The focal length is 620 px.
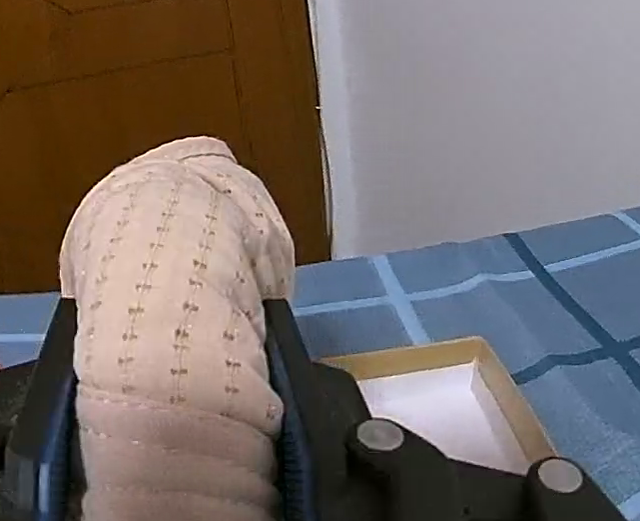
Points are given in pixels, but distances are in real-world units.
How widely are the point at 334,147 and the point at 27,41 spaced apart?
68.1cm

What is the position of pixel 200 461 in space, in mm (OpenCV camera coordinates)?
(-14, 27, 77)

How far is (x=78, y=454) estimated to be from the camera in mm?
77

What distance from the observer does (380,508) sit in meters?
0.072

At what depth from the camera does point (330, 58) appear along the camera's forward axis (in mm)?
1254

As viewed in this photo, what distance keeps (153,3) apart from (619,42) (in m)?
0.813

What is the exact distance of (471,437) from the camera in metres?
0.264

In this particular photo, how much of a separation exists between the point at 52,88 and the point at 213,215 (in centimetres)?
105.5

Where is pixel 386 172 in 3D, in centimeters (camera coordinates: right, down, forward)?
(13.8, -17.4, 124.7)

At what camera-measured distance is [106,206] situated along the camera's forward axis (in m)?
0.106

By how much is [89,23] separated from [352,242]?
0.755m

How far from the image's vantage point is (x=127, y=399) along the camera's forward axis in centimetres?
7.8

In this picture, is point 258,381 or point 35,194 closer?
point 258,381

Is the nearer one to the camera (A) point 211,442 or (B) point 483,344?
(A) point 211,442

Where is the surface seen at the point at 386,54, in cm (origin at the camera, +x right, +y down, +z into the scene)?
(13.6, -37.9, 111.6)

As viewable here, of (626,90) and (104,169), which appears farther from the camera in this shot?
(104,169)

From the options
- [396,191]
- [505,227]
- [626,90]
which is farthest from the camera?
[396,191]

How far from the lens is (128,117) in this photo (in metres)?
1.094

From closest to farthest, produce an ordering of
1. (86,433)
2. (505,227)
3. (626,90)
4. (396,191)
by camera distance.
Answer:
(86,433)
(626,90)
(505,227)
(396,191)

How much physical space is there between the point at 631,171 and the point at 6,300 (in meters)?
0.709

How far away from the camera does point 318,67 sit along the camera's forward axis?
125.3cm

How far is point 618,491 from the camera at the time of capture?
8.69 inches

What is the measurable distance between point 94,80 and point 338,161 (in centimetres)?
56.1
